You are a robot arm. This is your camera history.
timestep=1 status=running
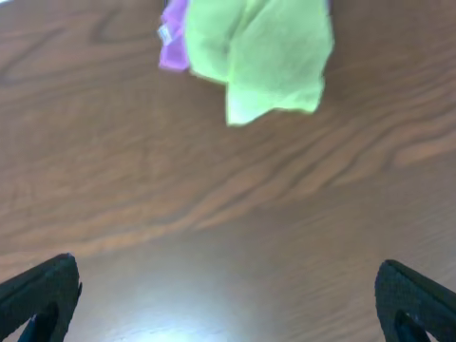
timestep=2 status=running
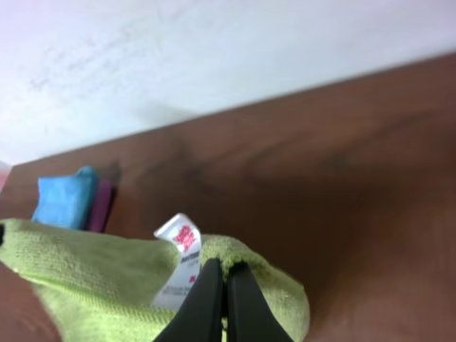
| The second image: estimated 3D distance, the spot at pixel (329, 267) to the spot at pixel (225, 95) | 277 mm |
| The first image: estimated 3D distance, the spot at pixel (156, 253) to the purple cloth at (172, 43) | 231 mm |
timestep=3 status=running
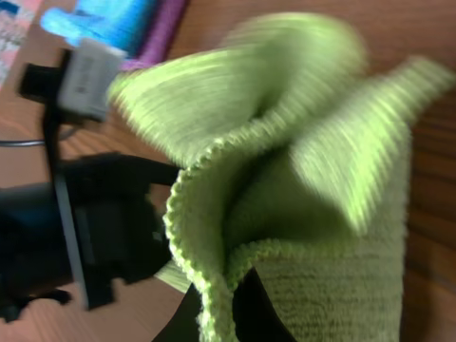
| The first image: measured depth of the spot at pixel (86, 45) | 369 mm |
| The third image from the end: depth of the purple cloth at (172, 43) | 342 mm |
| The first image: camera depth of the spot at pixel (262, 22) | 294 mm |
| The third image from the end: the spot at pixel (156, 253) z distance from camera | 327 mm |
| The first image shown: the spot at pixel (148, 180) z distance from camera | 339 mm |
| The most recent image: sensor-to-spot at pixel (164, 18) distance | 310 mm |
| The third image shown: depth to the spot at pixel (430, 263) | 140 mm |
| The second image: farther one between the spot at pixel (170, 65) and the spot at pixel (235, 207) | the spot at pixel (170, 65) |
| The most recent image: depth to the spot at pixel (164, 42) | 311 mm |
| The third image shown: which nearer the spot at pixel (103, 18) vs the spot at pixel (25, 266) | the spot at pixel (25, 266) |
